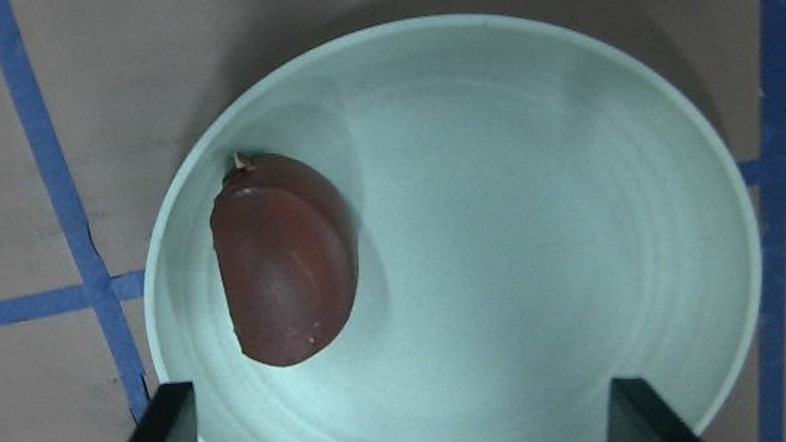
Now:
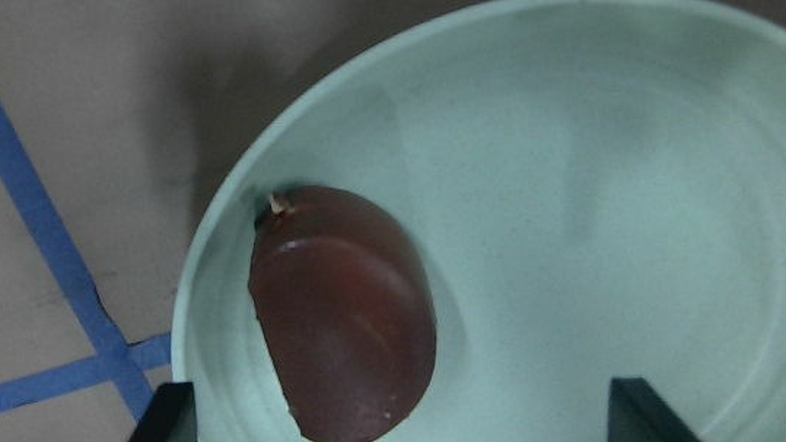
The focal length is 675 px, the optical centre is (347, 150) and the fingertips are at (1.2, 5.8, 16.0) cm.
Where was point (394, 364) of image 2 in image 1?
[319, 297]
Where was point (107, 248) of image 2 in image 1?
[101, 193]
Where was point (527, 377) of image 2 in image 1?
[438, 335]
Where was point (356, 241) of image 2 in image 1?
[298, 195]
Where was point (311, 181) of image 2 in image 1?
[271, 151]
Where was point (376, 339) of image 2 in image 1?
[306, 274]
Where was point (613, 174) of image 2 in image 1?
[515, 170]
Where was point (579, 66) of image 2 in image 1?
[491, 79]
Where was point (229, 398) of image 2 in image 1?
[188, 327]
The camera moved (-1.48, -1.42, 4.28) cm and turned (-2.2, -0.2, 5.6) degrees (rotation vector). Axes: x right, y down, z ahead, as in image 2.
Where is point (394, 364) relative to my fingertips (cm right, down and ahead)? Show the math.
Match in image 1: (319, 297)
Lens distortion: small
With the camera's turn undone = (319, 297) rotated by (2.2, 0.2, -5.6) degrees = (335, 272)
Shift in y = 272 - 364 = -92 px
Pixels from centre = 272 - 150 = 122 px
Depth = (focal length * move down - pixels from centre * move ahead) / shift = (675 * (-1.42) - 122 * 4.28) / (-92) = (-958.5 - 522.16) / (-92) = -1480.66 / (-92) = 16.1 cm
Right of the camera = (x - centre x) * depth / focal length = (394 - 347) * 16.1 / 675 = 1.1 cm
Down from the camera = (y - centre y) * depth / focal length = (364 - 150) * 16.1 / 675 = 5.1 cm
Offset = (right, down, depth) - fingertips = (1.1, 5.1, 16.1) - (1.2, 5.8, 16.0) = (-0.1, -0.7, 0.1) cm
Between the fingers? yes
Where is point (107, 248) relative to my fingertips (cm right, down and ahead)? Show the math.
Match in image 1: (101, 193)
Lens distortion: small
With the camera's turn undone = (101, 193) rotated by (2.2, 0.2, -5.6) degrees = (108, 191)
Shift in y = 191 - 248 = -57 px
Pixels from centre = 191 - 150 = 41 px
Depth = (focal length * move down - pixels from centre * move ahead) / shift = (675 * (-1.42) - 41 * 4.28) / (-57) = (-958.5 - 175.48) / (-57) = -1133.98 / (-57) = 19.9 cm
Right of the camera = (x - centre x) * depth / focal length = (107 - 347) * 19.9 / 675 = -7.1 cm
Down from the camera = (y - centre y) * depth / focal length = (248 - 150) * 19.9 / 675 = 2.9 cm
Offset = (right, down, depth) - fingertips = (-7.1, 2.9, 19.9) - (1.2, 5.8, 16.0) = (-8.3, -2.9, 3.9) cm
Between the fingers? no
